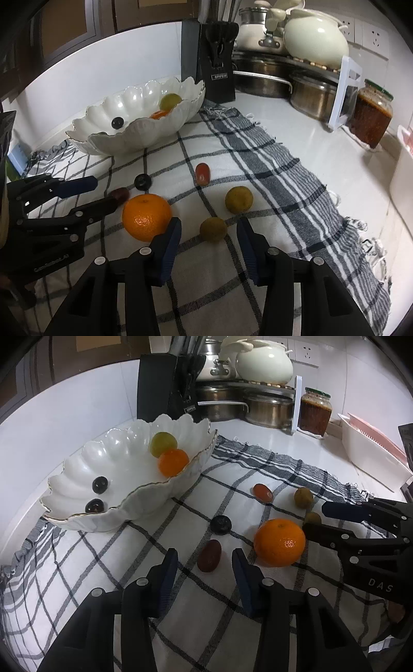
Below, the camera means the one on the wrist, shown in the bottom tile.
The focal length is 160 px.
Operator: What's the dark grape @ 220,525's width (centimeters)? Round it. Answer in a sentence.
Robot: It measures about 2 cm.
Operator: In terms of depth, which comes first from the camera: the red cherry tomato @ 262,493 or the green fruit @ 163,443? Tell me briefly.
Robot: The red cherry tomato, I think.
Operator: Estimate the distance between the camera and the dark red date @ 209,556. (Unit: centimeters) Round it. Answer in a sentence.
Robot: That's 14 cm.
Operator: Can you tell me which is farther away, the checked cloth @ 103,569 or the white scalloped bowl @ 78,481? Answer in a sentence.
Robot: I'd go with the white scalloped bowl.
